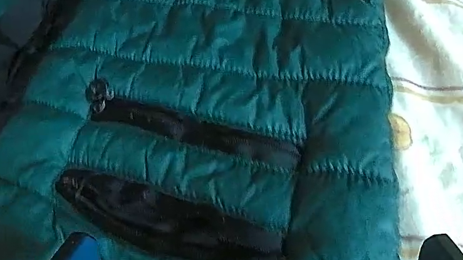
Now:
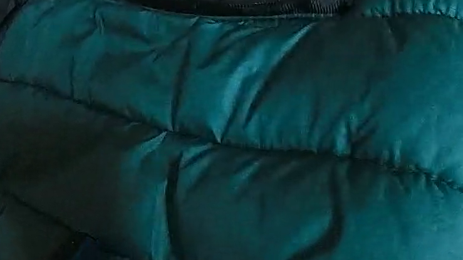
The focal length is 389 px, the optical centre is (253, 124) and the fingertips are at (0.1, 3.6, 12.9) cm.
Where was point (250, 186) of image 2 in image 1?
out of view
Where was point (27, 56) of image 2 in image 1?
out of view
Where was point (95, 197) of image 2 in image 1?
out of view
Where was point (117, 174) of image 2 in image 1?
out of view
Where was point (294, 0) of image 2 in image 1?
[239, 252]
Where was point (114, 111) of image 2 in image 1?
out of view
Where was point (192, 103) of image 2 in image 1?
out of view
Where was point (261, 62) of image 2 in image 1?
out of view
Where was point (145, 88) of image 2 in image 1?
out of view
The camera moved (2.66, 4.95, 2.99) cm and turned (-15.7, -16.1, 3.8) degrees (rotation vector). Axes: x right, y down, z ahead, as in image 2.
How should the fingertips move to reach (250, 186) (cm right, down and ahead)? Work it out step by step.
Same point in image 1: out of view, so can't triangulate
Depth: about 9.8 cm
Right of the camera = (x - centre x) * depth / focal length = (250 - 253) * 9.8 / 389 = -0.1 cm
Down from the camera = (y - centre y) * depth / focal length = (186 - 124) * 9.8 / 389 = 1.6 cm
From the fingertips = (right, down, depth) - fingertips = (-0.1, 1.6, 9.8) - (0.1, 3.6, 12.9) = (-0.2, -2.0, -3.1) cm
Between the fingers? no
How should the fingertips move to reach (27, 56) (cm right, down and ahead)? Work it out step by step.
Same point in image 1: out of view, so can't triangulate
Depth: about 15.1 cm
Right of the camera: about -10.1 cm
Down from the camera: about -3.1 cm
From the fingertips = (right, down, depth) - fingertips = (-10.1, -3.1, 15.1) - (0.1, 3.6, 12.9) = (-10.2, -6.7, 2.2) cm
Between the fingers? no
